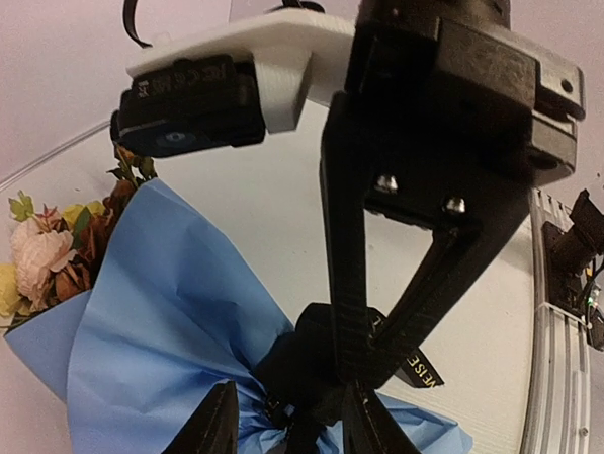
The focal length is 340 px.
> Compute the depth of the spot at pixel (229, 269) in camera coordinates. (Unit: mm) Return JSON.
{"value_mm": 253}
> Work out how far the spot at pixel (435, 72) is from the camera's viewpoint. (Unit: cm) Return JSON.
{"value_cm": 6.6}
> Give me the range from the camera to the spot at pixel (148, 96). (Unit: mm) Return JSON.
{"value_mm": 98}
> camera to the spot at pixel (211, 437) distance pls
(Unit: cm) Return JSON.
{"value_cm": 6.6}
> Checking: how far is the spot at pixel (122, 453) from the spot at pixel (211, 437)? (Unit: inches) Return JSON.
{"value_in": 5.9}
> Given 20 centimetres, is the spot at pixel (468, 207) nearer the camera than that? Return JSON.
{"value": true}
